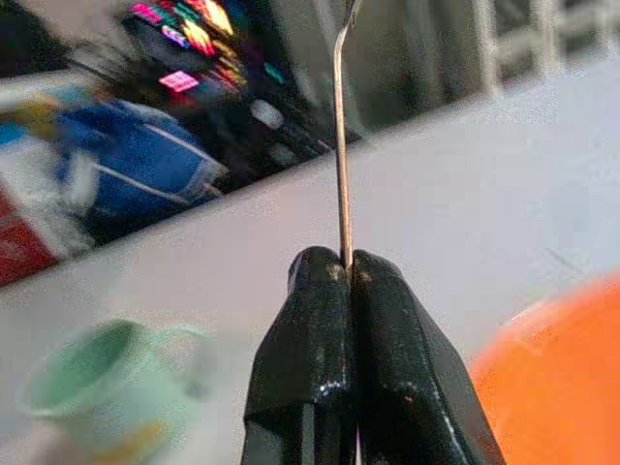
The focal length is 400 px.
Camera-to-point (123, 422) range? 9.3 inches
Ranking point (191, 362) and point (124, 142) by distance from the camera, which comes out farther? point (124, 142)
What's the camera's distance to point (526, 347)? 7.0 inches
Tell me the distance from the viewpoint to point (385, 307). 2.7 inches
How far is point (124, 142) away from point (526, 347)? 28.5 inches
